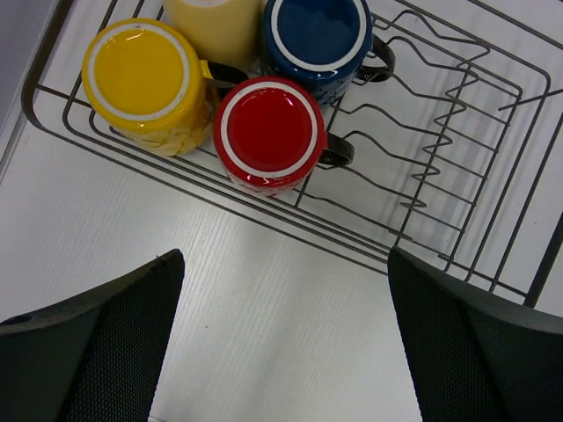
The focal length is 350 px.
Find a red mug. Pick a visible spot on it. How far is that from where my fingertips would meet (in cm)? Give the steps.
Where the fingertips would meet: pixel (282, 255), depth ~ 14.9 cm
Red mug: pixel (270, 136), depth ~ 24.8 cm
Ahead = object depth - fingertip depth = 24.8 - 14.9 = 9.9 cm
Right of the fingertips ~ -1.0 cm
Down from the fingertips ~ -7.3 cm
Distance = sqrt(ahead**2 + right**2 + down**2) = sqrt(9.9**2 + (-1.0)**2 + (-7.3)**2) = 12.3 cm
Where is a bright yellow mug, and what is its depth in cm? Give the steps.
Pixel: (145, 75)
Edges: (123, 134), (183, 37)
Size in the image = sqrt((183 - 123)**2 + (134 - 37)**2) = 114 px
Real size ~ 8.1 cm
Depth = focal length * real size / size in the image = 350 * 8.1 / 114 = 24.9 cm
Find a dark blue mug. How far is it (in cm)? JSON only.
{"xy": [318, 41], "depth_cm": 25.1}
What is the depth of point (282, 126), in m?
0.248
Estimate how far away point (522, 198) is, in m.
0.379
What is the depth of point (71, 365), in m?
0.074
